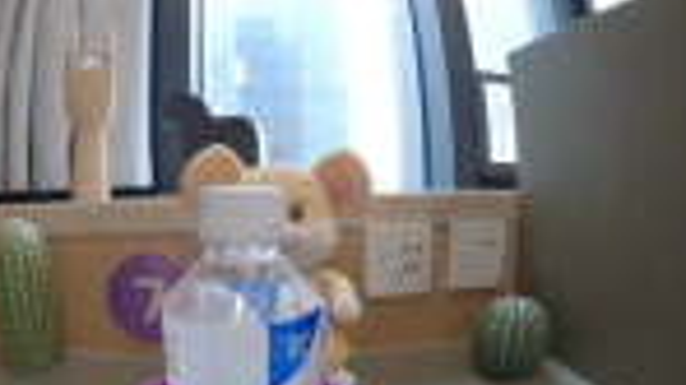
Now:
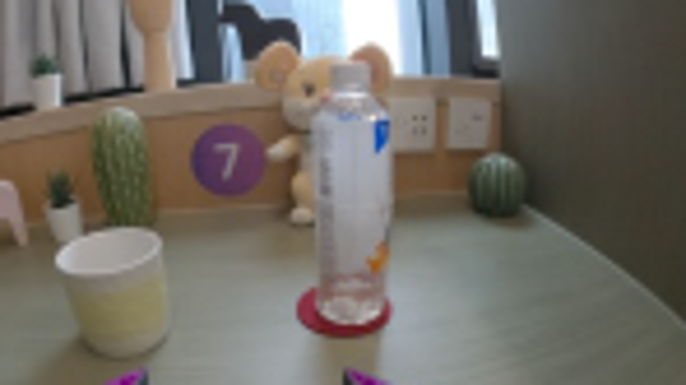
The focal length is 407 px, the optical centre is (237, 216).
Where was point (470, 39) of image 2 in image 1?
[478, 144]
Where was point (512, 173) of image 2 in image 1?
[530, 322]
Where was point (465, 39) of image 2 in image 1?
[472, 144]
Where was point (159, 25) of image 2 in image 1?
[94, 119]
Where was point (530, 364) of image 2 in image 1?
out of view
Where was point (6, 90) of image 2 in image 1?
out of view
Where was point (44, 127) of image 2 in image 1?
out of view
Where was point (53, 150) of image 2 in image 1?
out of view
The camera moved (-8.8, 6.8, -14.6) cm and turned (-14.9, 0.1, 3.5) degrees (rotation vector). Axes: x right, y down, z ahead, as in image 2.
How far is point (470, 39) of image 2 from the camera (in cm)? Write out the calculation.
In image 1: (478, 144)
Lens distortion: too large to triangulate
Estimated depth ≈ 102.8 cm
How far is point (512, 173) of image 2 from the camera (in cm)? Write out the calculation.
In image 1: (530, 322)
Lens distortion: too large to triangulate
Estimated depth ≈ 49.9 cm
